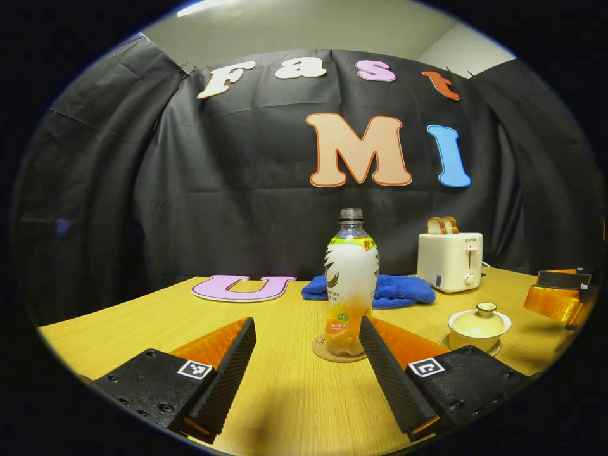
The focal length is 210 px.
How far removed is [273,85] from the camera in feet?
2.287

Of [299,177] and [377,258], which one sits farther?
[299,177]

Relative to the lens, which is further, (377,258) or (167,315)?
(167,315)

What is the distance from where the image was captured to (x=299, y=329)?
0.333 m

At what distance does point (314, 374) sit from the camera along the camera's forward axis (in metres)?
0.192

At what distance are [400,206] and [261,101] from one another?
755 mm

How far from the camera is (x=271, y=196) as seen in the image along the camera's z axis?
2.366 ft

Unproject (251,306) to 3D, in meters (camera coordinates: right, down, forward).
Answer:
(-0.131, 0.218, 0.450)

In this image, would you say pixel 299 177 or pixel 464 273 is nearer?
pixel 464 273

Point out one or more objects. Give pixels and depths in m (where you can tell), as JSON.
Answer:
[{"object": "water bottle", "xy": [351, 282]}, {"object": "cream teacup", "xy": [479, 323]}, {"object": "round cork coaster", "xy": [321, 350], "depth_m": 0.247}]

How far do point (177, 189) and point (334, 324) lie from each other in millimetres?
837

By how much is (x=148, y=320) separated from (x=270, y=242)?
20.25 inches

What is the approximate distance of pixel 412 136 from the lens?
64.0cm

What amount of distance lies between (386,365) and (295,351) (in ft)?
0.728

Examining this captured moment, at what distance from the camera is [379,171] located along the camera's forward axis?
2.160 feet

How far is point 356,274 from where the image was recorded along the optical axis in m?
0.224

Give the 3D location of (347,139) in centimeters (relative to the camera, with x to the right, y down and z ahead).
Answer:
(15.2, -36.0, 65.1)

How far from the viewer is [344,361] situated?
8.42 inches
